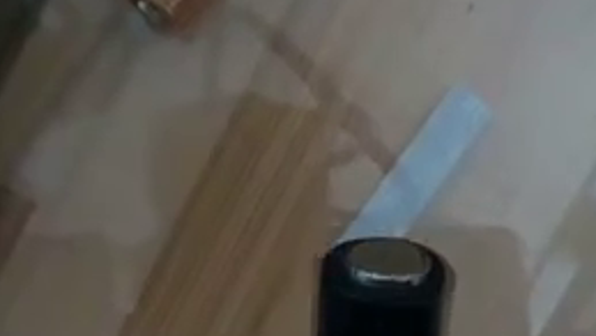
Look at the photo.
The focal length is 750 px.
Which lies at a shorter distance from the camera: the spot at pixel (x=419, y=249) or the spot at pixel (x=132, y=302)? spot at pixel (x=419, y=249)
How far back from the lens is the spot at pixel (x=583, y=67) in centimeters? 14.1
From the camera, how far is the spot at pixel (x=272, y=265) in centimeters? 13.6
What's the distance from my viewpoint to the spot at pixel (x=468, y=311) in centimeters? 14.0
